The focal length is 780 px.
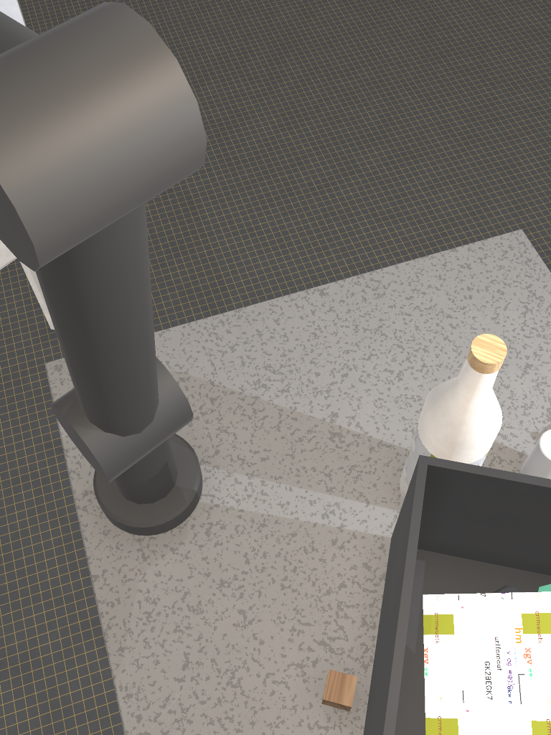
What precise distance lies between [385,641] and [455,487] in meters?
0.153

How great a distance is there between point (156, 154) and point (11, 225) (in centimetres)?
7.7

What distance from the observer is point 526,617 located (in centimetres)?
65.6

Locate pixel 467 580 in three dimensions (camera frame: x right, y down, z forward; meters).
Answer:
(0.211, 0.233, 0.851)

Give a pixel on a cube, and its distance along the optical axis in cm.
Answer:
[339, 690], 76.9 cm

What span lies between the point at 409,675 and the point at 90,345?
0.503 metres

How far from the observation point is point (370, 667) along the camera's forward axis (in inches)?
31.79

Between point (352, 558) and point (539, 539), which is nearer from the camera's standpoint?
point (539, 539)

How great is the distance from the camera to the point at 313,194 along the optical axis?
91.93 inches

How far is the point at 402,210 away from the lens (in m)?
2.296

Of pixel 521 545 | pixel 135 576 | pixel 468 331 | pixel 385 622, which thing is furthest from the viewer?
pixel 468 331

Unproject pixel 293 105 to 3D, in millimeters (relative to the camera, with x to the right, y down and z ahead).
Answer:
(60, -860, 2543)

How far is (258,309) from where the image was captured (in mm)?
1048

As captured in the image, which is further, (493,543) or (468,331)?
(468,331)

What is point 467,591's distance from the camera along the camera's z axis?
84.4cm

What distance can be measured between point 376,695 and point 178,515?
0.953 ft

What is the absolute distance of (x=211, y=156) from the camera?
2425 millimetres

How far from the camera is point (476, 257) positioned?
1091mm
